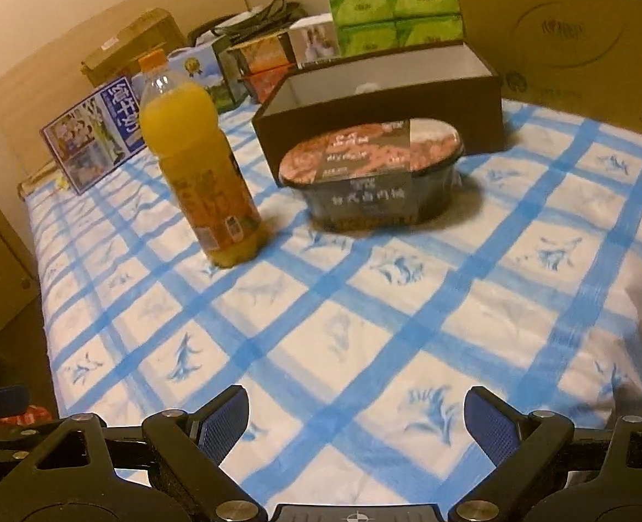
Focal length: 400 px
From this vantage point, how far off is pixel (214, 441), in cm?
About 10 cm from the camera.

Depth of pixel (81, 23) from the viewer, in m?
Depth: 1.37 m.

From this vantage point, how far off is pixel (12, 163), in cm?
Close to 141 cm.

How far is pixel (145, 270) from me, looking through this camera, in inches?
It's about 22 in away.

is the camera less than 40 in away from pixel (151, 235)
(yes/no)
Yes

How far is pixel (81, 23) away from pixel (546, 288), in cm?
About 198 cm.

